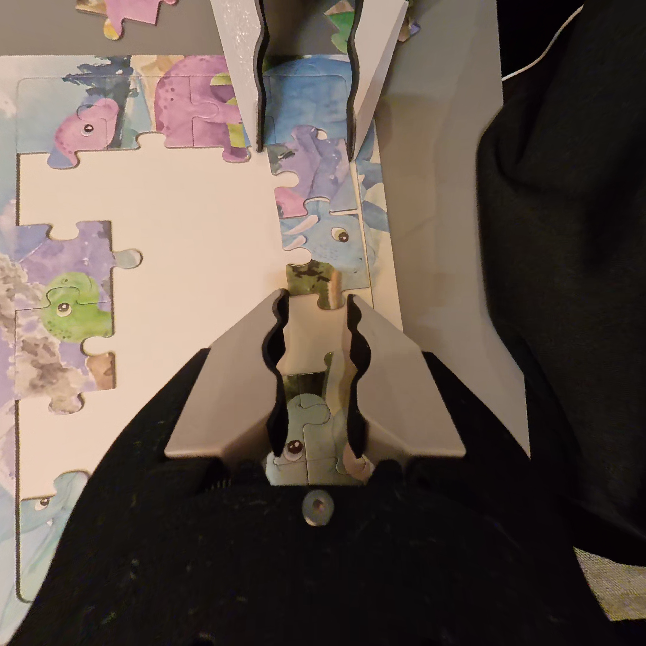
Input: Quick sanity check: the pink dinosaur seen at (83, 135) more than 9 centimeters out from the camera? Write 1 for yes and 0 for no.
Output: 1
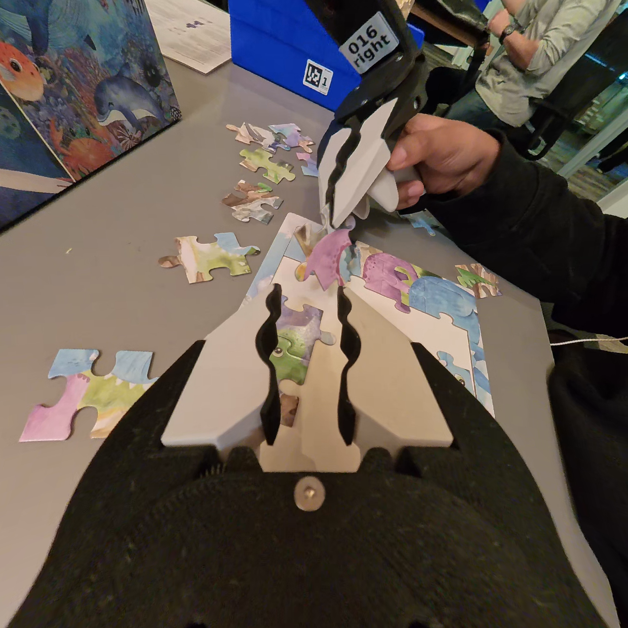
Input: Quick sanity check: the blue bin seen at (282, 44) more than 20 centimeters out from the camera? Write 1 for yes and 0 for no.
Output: 1
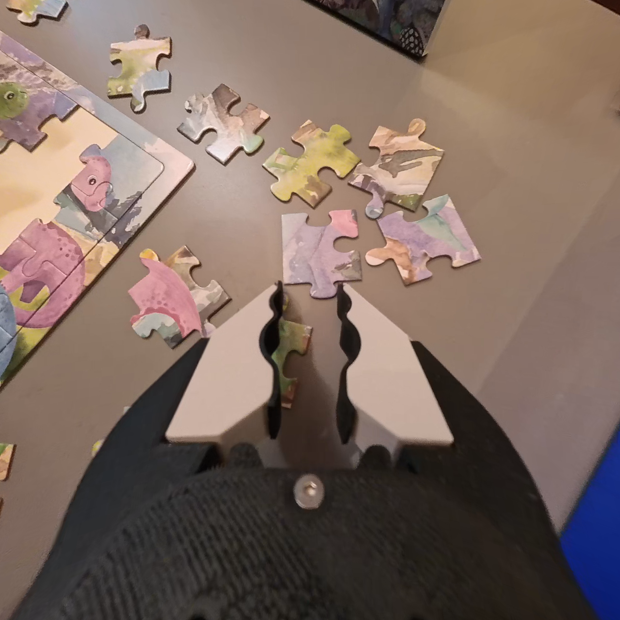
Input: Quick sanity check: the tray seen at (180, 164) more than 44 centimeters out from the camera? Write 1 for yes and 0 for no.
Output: 0
